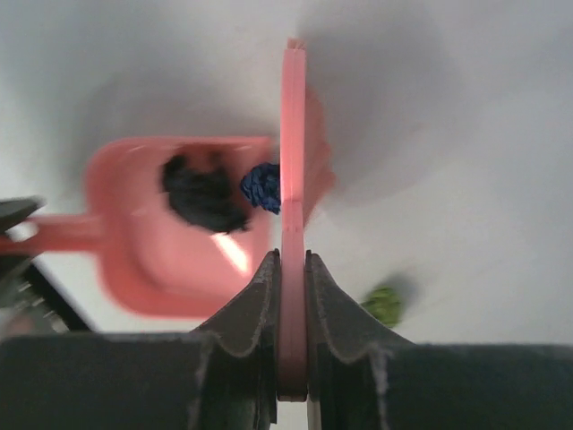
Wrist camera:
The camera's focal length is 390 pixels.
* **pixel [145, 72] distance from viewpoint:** 26.2 centimeters
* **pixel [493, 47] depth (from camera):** 21.8 centimeters
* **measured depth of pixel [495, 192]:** 24.6 centimeters
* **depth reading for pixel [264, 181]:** 25.4 centimeters
